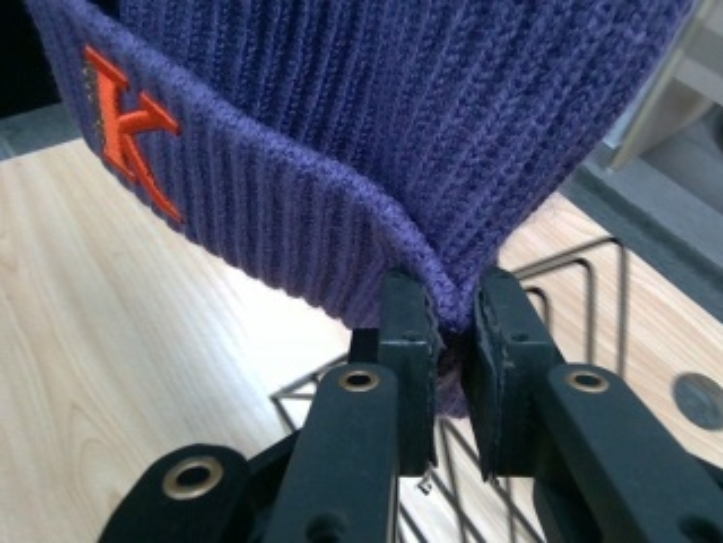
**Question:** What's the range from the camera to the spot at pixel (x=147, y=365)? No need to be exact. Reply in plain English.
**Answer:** Approximately 37 cm.

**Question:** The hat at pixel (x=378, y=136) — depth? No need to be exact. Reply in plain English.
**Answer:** It's about 14 cm away.

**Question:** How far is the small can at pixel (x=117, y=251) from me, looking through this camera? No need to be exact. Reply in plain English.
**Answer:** No small can in view, so I can't say.

